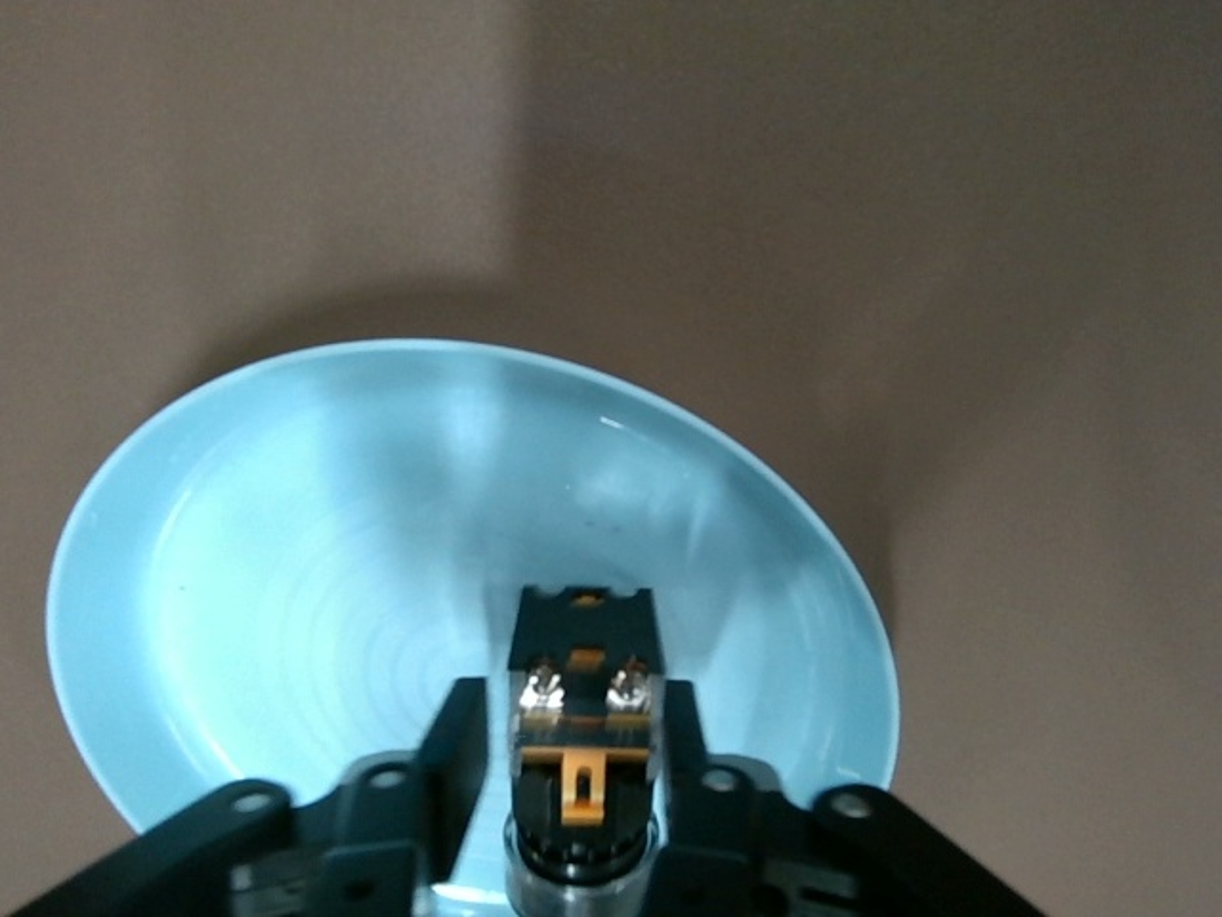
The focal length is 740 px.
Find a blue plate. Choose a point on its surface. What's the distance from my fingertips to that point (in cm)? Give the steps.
Where the fingertips would meet: at (570, 746), depth ≈ 16.4 cm
Blue plate: at (308, 549), depth ≈ 15.8 cm
Forward = object depth − fingertip depth = 15.8 − 16.4 = -0.6 cm
Right of the fingertips ≈ -5.6 cm
Down from the fingertips ≈ -4.5 cm
Total distance = √(forward² + right² + down²) = √((-0.6)² + (-5.6)² + (-4.5)²) = 7.2 cm
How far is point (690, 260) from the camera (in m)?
0.13
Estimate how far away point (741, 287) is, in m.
0.14
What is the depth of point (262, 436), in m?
0.14
